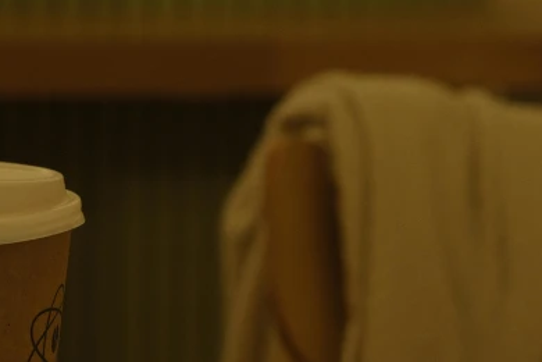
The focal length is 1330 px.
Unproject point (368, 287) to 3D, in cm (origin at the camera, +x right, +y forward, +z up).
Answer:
(9, 127, -10)

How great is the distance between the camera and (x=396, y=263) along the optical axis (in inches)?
50.4

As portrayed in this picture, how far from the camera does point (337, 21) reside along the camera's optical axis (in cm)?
261

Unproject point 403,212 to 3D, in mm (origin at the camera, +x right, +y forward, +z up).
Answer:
(130, 1310, -31)

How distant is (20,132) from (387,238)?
140 centimetres

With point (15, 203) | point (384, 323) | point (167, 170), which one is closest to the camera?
point (15, 203)

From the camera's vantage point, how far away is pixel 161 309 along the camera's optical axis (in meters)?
2.70

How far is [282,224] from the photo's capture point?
1276mm

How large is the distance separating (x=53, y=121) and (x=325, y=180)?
1340 mm

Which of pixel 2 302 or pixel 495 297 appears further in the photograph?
pixel 495 297

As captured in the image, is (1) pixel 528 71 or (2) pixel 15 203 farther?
(1) pixel 528 71

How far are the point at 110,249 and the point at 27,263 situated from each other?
2135 mm

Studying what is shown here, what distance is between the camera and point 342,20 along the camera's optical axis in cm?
264

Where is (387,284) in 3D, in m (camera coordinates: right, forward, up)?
(0.11, 1.27, -0.10)

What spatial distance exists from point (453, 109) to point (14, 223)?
3.09 feet

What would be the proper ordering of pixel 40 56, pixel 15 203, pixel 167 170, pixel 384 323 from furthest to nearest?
pixel 167 170 > pixel 40 56 > pixel 384 323 > pixel 15 203

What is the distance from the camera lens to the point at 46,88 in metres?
2.22

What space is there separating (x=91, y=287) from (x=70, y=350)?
0.13 metres

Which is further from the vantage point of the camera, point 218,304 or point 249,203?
point 218,304

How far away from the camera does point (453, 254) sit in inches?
52.5

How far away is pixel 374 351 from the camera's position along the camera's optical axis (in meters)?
1.26

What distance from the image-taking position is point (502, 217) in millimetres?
1368

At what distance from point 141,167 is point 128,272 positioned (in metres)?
0.21
